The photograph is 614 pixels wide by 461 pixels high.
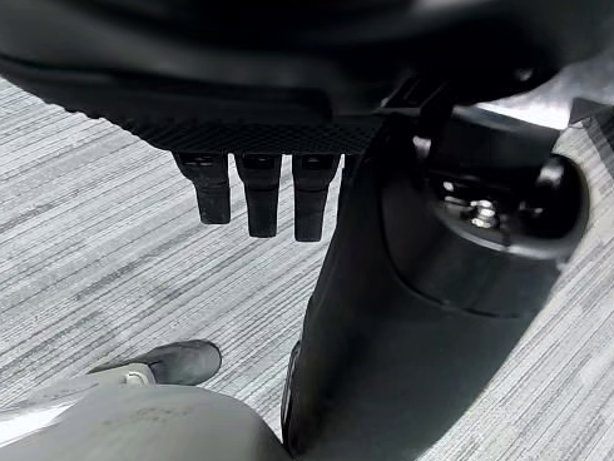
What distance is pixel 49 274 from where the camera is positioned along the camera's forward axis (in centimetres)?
53.1

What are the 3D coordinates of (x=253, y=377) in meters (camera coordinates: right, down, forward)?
(-0.082, 0.227, 0.590)

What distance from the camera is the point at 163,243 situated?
577mm

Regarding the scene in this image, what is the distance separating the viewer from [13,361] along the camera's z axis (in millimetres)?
509

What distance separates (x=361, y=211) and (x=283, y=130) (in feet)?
0.10

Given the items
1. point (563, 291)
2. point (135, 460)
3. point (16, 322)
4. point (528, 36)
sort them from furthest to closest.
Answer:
point (563, 291) → point (16, 322) → point (135, 460) → point (528, 36)

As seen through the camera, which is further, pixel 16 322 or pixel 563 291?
pixel 563 291

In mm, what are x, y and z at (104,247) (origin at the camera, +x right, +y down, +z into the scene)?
(-298, 25, 555)

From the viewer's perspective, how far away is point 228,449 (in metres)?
0.09

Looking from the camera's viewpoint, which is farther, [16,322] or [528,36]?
[16,322]

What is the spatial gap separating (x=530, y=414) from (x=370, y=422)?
0.86 meters

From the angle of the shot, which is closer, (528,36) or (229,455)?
(528,36)

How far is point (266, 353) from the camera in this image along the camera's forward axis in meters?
0.60

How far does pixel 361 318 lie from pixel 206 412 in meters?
0.06

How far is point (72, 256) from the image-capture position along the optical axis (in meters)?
0.54

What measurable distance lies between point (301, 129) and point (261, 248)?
21.67 inches

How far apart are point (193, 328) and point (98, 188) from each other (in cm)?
25.5

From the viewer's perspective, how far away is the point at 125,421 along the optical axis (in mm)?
82

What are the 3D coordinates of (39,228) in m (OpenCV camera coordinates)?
(-0.383, -0.003, 0.535)

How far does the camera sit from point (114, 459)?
72 mm

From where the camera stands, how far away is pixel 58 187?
0.55 metres

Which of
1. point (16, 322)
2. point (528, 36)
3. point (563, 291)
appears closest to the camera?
point (528, 36)

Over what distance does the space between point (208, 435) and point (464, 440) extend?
73.8 centimetres
